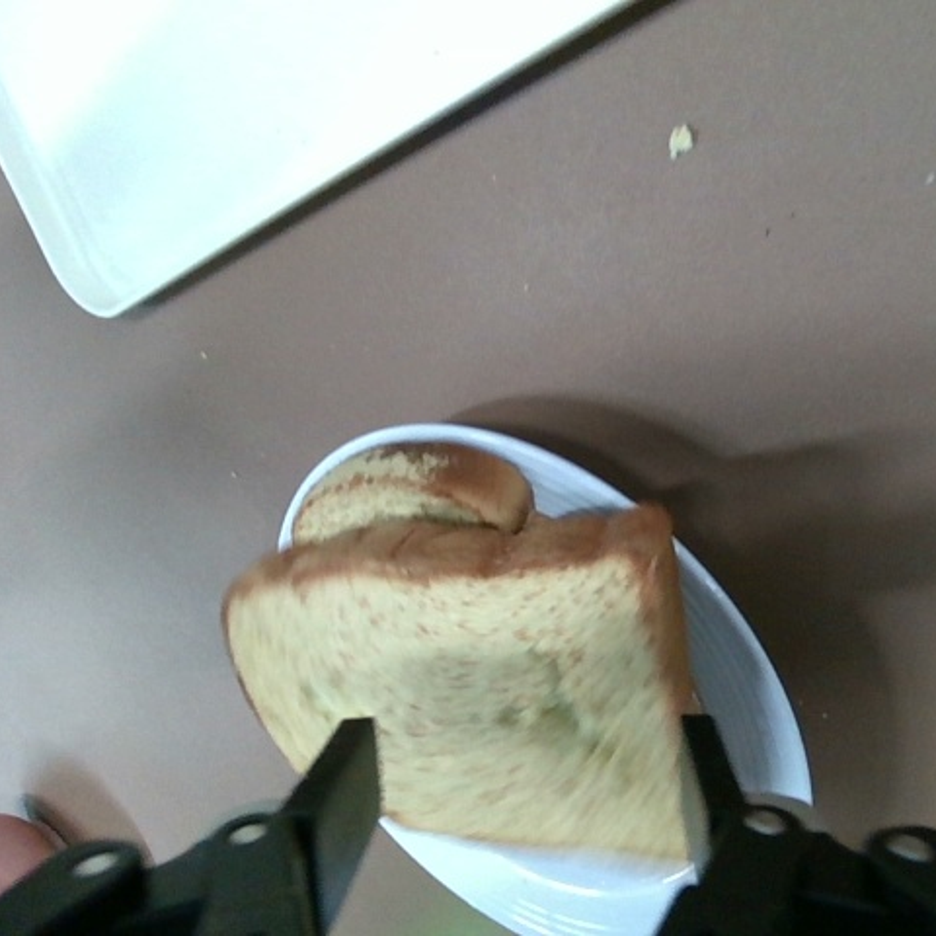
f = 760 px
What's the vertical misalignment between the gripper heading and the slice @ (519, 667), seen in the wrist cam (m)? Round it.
0.02m up

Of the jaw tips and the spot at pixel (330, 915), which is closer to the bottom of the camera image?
the spot at pixel (330, 915)

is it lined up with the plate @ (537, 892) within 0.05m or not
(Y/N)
N

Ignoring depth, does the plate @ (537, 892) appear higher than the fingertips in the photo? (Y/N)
N

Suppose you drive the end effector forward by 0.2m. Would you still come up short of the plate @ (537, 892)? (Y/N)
N

